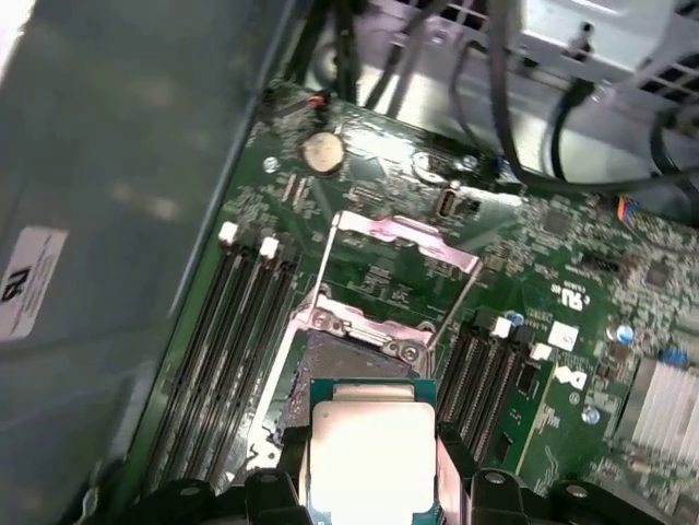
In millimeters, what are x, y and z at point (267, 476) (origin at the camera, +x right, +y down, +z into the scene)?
(-20, 51, 106)

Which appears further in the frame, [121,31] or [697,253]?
[697,253]

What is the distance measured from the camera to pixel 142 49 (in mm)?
120

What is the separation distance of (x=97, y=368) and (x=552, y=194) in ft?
0.721

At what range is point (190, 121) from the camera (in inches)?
6.40

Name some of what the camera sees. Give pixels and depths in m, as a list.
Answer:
- cpu (371, 443): 0.147 m
- open black motherboard socket (344, 366): 0.213 m

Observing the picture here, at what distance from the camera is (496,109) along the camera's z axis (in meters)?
0.170

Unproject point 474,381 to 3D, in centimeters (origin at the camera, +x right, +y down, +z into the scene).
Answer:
(6.3, 5.6, 21.3)

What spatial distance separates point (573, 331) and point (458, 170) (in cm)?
10.0

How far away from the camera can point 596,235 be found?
0.220 metres

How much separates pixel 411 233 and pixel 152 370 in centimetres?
14.5

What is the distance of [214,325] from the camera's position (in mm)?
216

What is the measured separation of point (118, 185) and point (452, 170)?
15.4 centimetres

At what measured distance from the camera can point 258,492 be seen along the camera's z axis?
0.099 metres

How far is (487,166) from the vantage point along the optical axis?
0.220m

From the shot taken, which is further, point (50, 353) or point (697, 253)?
point (697, 253)

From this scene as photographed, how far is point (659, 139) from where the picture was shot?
0.686ft

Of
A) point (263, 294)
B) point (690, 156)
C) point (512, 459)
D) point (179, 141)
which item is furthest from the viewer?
point (690, 156)
